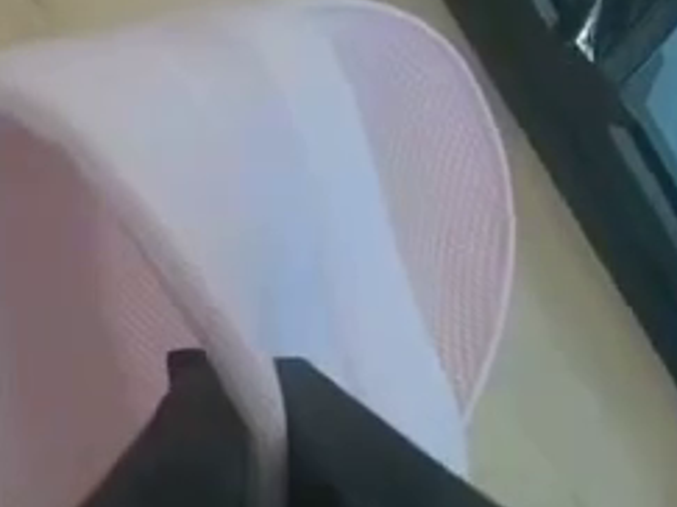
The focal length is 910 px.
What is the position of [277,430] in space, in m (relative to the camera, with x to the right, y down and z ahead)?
(-0.006, 0.018, 0.090)

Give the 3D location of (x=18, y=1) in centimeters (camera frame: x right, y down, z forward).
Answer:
(-5.8, -4.6, 15.7)

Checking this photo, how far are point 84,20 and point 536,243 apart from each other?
0.412ft

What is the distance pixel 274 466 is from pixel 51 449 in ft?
0.20

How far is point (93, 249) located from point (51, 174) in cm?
1.3

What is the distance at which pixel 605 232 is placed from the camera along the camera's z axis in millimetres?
253

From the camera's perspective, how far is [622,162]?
243 millimetres

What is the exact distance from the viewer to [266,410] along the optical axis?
0.301ft

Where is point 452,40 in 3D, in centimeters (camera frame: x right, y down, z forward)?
(2.7, -5.3, 23.3)

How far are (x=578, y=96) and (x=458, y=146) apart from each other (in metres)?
0.06

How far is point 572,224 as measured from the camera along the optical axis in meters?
0.25

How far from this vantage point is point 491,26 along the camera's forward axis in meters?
0.23

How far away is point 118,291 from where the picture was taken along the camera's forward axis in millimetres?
139

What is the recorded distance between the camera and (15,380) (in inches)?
5.21

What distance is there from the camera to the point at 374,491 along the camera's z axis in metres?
0.07

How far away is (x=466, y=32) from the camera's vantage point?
0.24 meters
